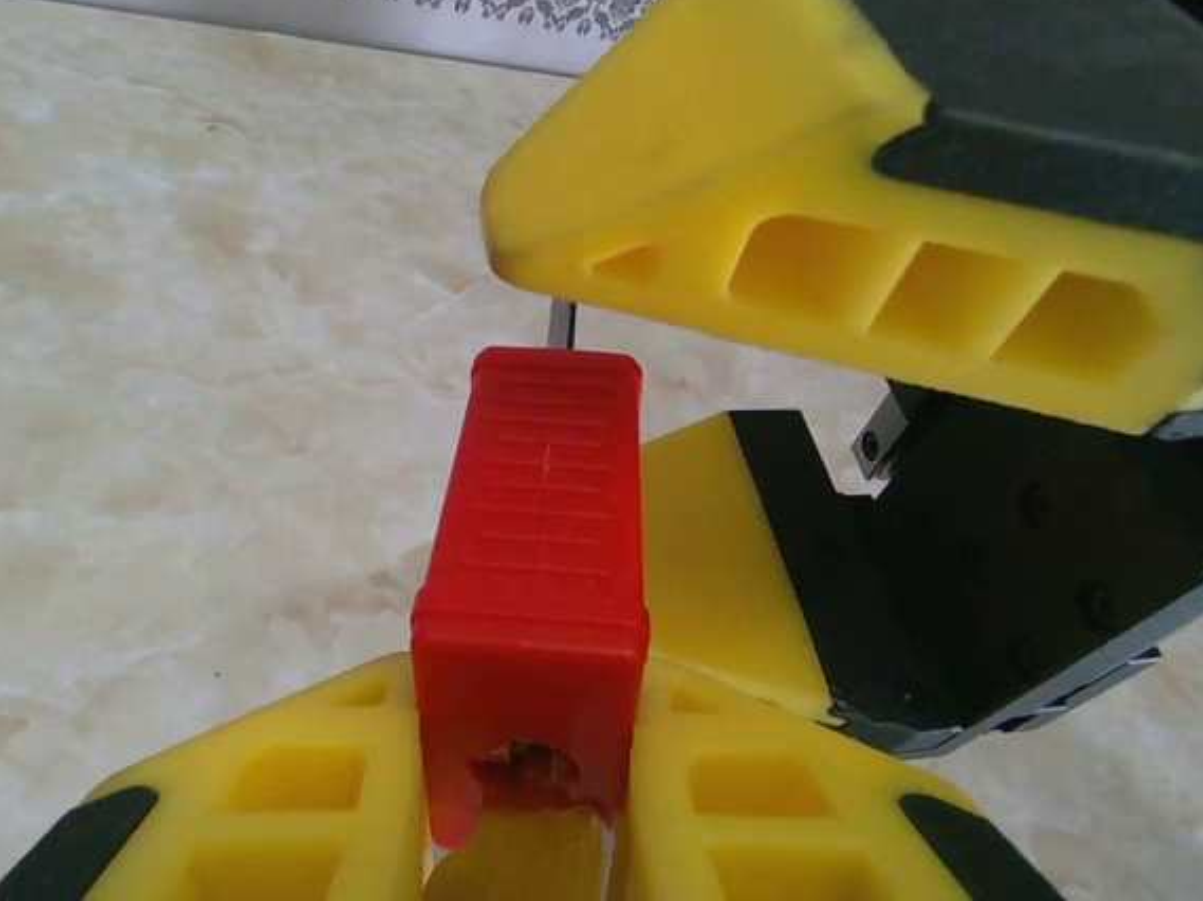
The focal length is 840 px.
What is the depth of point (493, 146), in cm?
59.0
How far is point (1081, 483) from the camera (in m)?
0.111
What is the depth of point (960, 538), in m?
0.132
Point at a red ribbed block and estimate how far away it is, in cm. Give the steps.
Position in the image: (533, 563)
Edges: (414, 601), (643, 595)
Size in pixels = √((643 - 414)² + (601 - 595)²) = 229 px
Actual size ≈ 2.0 cm
Distance from the camera = focal length × actual size / size in pixels = 840 × 2.0 / 229 = 7.3 cm
